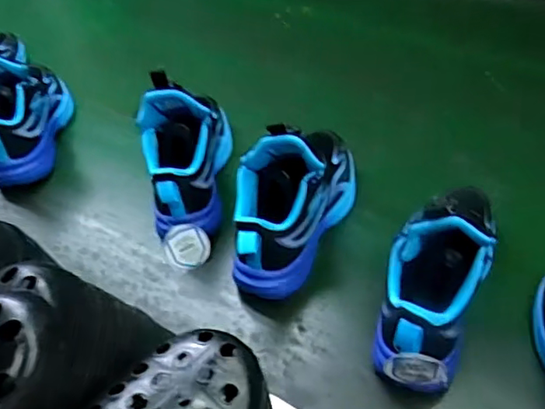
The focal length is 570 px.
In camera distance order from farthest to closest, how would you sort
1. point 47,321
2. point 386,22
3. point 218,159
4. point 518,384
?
point 386,22, point 218,159, point 518,384, point 47,321

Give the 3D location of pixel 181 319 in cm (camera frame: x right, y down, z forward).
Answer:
(-9.3, 11.8, 59.3)

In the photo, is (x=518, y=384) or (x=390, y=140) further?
(x=390, y=140)

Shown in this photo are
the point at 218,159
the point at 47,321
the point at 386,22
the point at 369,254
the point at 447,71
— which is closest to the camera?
the point at 47,321

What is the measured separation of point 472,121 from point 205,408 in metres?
0.605

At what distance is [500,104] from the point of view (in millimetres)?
772

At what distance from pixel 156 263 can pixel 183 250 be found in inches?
1.60

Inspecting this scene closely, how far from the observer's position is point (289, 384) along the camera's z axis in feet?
1.727

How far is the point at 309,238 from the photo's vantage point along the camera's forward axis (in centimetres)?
58.3

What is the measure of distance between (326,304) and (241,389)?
0.983ft

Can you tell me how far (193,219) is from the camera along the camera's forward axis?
0.623 metres

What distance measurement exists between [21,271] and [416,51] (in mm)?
719

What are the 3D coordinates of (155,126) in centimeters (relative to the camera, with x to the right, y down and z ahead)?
(-13.2, -8.9, 65.5)

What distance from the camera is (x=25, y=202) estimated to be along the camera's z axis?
0.756 meters

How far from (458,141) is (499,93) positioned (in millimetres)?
102

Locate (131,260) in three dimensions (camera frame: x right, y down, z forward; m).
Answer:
(-0.159, 0.064, 0.652)

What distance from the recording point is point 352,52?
0.878 meters

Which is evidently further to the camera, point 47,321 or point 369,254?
point 369,254

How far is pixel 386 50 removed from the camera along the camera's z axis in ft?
2.881

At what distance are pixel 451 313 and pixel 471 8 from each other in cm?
64.8

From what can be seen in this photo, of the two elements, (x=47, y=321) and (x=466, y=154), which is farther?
(x=466, y=154)

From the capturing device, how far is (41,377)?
261 millimetres

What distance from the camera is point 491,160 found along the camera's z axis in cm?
71.5
